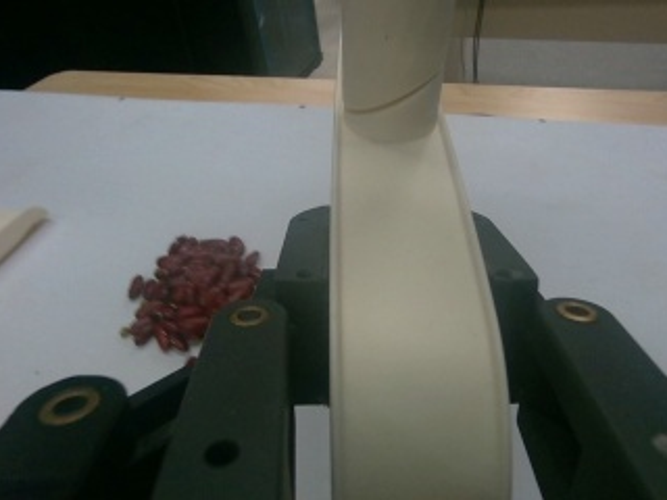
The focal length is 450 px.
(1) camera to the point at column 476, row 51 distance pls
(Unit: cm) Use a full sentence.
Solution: The z-distance from the camera to the point at column 476, row 51 is 140.3 centimeters.
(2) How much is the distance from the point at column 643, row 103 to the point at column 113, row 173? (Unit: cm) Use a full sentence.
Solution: The direct distance between the point at column 643, row 103 and the point at column 113, row 173 works out to 44.6 centimeters.
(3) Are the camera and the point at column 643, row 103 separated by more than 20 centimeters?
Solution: yes
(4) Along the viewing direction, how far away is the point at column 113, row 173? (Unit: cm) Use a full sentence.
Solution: In this image, the depth of the point at column 113, row 173 is roughly 36.0 centimeters.
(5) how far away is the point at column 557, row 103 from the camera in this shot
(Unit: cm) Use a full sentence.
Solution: The point at column 557, row 103 lies at roughly 39.4 centimeters from the camera.
